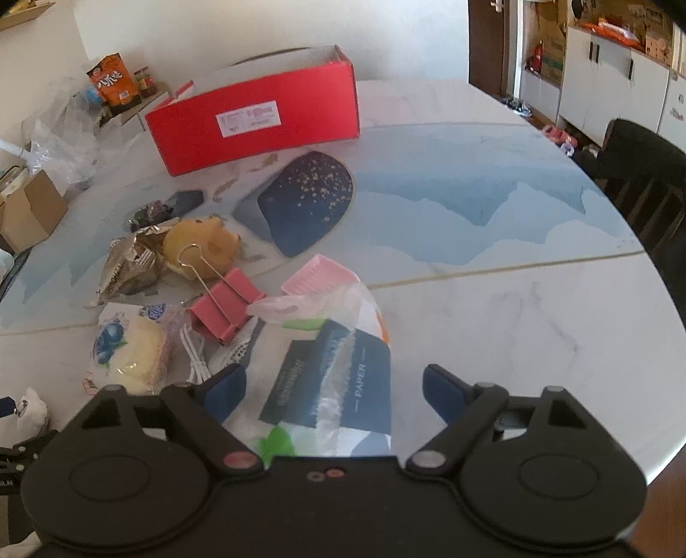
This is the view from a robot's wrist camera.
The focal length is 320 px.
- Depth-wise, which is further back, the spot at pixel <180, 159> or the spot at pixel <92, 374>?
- The spot at pixel <180, 159>.
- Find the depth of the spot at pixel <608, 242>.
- 231 millimeters.
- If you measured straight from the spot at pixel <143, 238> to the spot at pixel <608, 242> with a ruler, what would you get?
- 449 millimeters.
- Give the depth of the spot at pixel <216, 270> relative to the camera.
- 231 millimeters.
